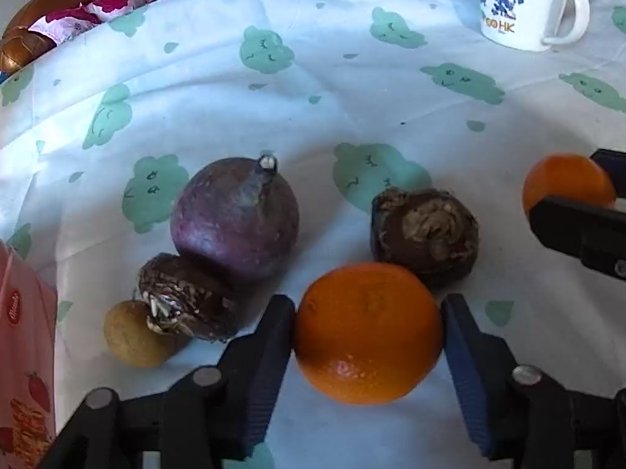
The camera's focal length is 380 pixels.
Query: Let's figure out how wide the orange located at column 369, row 327 is. (Unit: centimetres)
Result: Maybe 4.3 cm.
